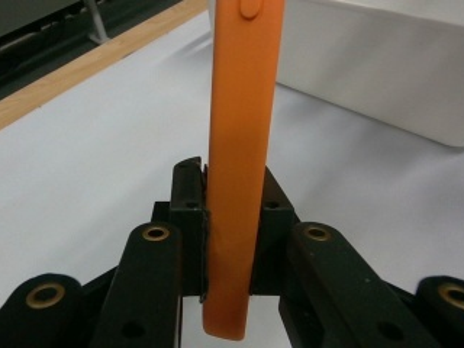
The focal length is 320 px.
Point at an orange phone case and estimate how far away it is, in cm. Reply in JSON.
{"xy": [248, 18], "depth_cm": 6.1}
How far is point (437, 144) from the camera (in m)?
0.255
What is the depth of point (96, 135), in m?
0.317
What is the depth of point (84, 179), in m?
0.281
